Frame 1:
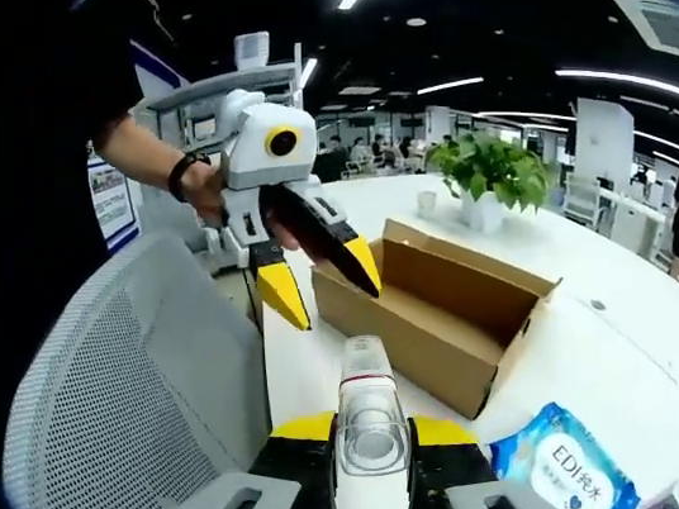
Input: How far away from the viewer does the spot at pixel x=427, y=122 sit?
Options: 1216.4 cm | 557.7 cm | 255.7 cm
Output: 557.7 cm
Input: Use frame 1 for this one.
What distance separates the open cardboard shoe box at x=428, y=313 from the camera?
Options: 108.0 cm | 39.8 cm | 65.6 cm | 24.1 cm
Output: 39.8 cm
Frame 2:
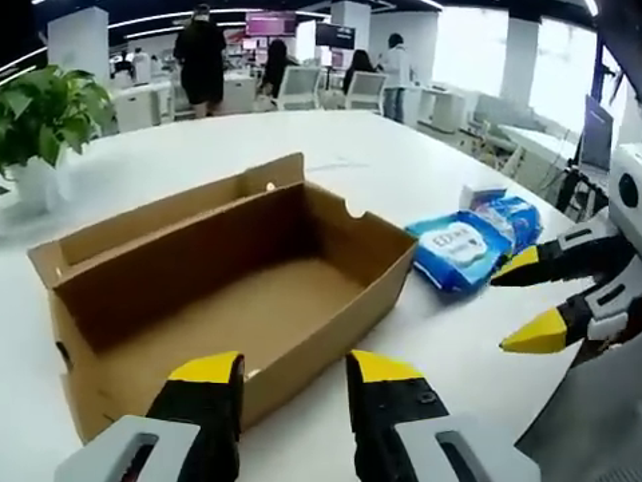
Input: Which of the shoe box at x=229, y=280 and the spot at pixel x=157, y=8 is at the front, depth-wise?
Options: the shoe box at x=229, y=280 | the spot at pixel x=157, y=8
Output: the shoe box at x=229, y=280
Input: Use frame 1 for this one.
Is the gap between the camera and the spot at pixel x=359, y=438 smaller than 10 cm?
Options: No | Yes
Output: Yes
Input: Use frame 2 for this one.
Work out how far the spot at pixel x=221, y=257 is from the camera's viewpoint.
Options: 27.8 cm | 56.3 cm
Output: 27.8 cm
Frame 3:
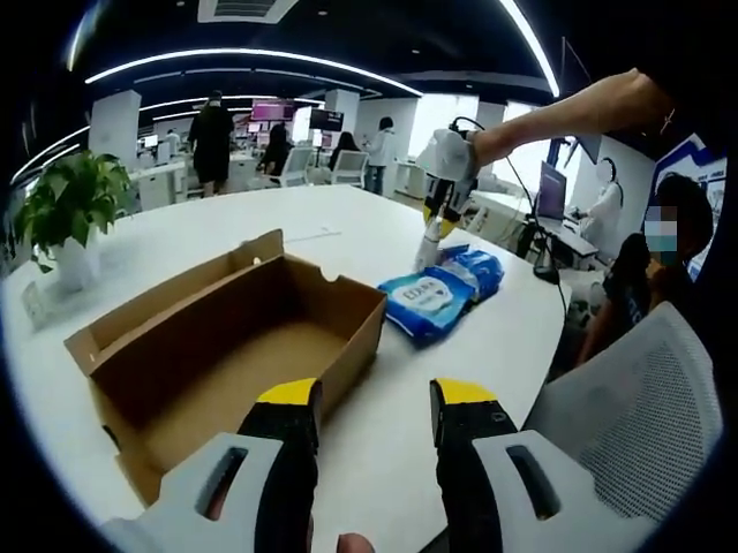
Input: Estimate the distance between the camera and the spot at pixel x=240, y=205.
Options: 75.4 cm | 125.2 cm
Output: 75.4 cm
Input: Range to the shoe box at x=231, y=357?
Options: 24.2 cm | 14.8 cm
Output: 24.2 cm
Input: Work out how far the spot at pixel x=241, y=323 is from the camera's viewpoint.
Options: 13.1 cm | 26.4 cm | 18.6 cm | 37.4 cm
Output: 26.4 cm
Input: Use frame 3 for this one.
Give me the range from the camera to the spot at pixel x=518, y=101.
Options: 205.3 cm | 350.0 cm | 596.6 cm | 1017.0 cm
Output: 350.0 cm
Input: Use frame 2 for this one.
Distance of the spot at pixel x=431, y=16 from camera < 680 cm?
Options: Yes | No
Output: Yes
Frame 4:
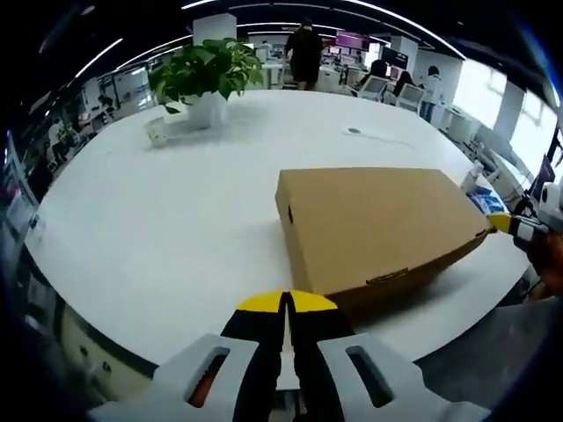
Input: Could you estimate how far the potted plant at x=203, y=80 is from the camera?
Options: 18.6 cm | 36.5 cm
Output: 36.5 cm
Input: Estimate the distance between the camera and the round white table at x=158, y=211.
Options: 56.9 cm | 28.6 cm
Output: 28.6 cm
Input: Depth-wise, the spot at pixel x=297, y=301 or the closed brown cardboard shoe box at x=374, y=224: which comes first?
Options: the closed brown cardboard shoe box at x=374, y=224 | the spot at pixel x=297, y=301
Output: the spot at pixel x=297, y=301
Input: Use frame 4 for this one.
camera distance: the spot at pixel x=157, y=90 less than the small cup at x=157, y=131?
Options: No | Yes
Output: Yes
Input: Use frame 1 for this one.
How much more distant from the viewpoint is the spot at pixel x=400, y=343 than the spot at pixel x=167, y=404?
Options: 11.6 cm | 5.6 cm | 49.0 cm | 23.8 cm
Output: 11.6 cm
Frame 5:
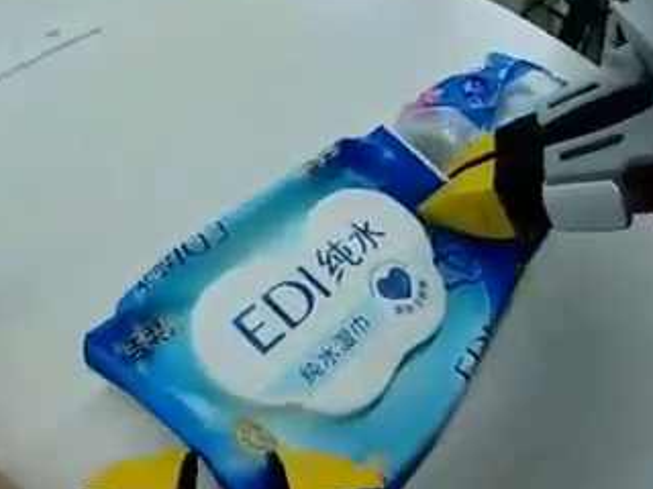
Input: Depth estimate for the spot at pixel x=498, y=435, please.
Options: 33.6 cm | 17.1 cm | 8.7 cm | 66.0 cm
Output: 17.1 cm
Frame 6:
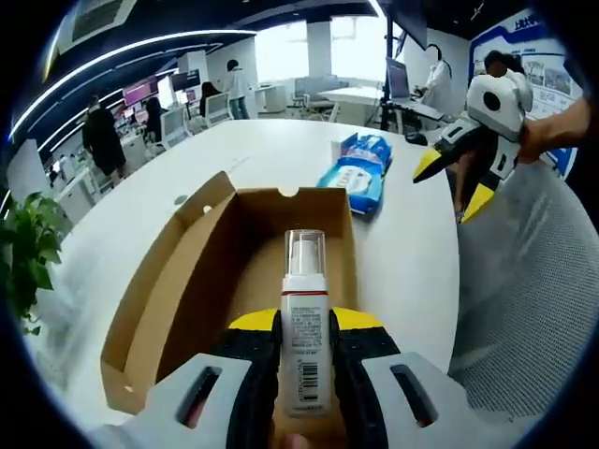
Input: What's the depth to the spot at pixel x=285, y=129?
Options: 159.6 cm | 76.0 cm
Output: 76.0 cm
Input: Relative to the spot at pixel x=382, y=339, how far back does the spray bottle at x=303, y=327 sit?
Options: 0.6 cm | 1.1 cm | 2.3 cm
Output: 2.3 cm
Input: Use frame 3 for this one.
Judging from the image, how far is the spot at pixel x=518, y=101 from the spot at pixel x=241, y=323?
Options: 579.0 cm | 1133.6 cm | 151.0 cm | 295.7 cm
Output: 579.0 cm
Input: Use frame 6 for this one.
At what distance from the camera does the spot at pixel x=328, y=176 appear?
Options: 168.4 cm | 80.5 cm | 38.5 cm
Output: 38.5 cm
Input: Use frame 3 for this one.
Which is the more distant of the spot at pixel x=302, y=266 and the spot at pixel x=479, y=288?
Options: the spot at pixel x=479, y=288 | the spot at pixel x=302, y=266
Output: the spot at pixel x=479, y=288
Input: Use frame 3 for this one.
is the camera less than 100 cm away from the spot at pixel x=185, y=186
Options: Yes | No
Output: No
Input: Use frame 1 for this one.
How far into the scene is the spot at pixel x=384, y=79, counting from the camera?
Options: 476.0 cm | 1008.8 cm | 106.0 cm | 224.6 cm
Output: 476.0 cm
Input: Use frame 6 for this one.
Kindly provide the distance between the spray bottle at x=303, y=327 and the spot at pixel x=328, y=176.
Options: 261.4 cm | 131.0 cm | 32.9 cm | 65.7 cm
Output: 32.9 cm
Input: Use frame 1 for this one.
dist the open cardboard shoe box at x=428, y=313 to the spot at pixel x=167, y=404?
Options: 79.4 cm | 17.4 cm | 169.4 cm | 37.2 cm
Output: 37.2 cm
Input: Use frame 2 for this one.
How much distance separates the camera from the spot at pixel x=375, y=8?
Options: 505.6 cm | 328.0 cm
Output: 505.6 cm
